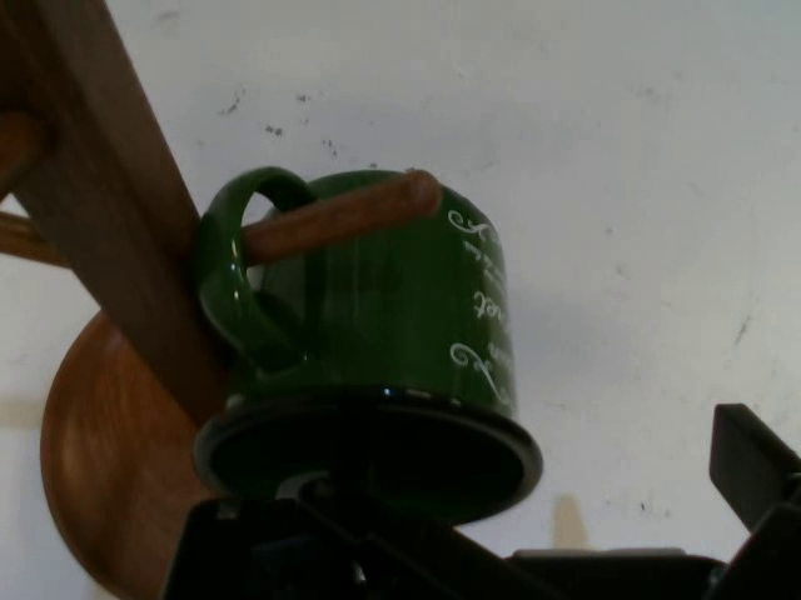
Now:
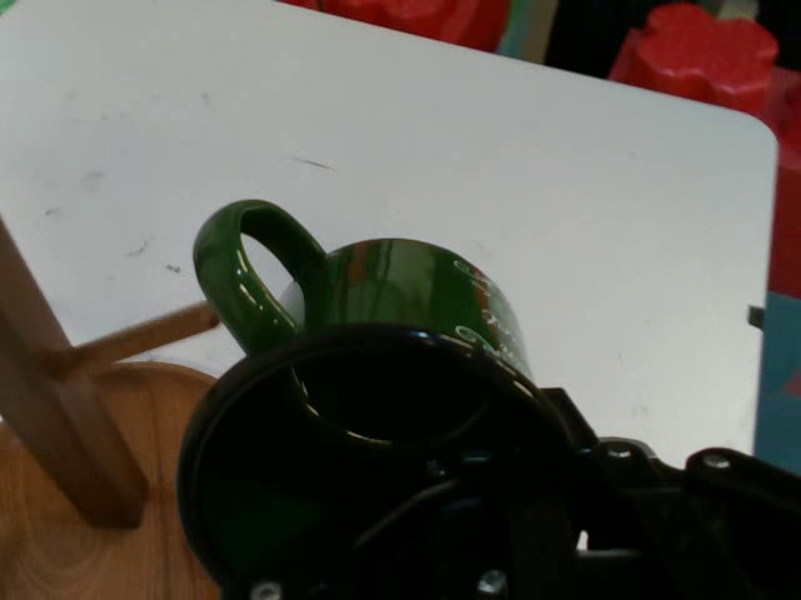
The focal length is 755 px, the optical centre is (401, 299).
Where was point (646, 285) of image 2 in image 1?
out of view
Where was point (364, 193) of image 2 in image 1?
[498, 31]
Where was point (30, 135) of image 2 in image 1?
out of view
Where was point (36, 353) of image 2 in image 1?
[168, 241]
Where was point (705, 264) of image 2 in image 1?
out of view
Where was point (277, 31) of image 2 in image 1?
out of view
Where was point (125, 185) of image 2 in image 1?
[206, 29]
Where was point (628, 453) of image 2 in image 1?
on the gripper
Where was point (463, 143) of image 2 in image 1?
out of view
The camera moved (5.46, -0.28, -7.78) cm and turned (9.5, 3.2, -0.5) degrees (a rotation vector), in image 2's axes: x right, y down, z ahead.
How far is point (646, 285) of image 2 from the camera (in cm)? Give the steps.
Same point in image 1: out of view, so can't triangulate
Depth ≈ 46.7 cm
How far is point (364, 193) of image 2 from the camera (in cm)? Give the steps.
Same point in image 1: (498, 31)
Lens distortion: small
Corrected for the turn = (498, 31) rotated by (-9.5, -3.2, 0.5) degrees = (454, 167)
Parallax in x = 454 − 364 = 90 px
Pixels from centre = 454 − 401 = 53 px
Depth = (focal length × move right − pixels from centre × move ahead) / parallax = (755 × 5.46 − 53 × (-7.78)) / 90 = (4122.3 − (-412.34)) / 90 = 4534.64 / 90 = 50.4 cm
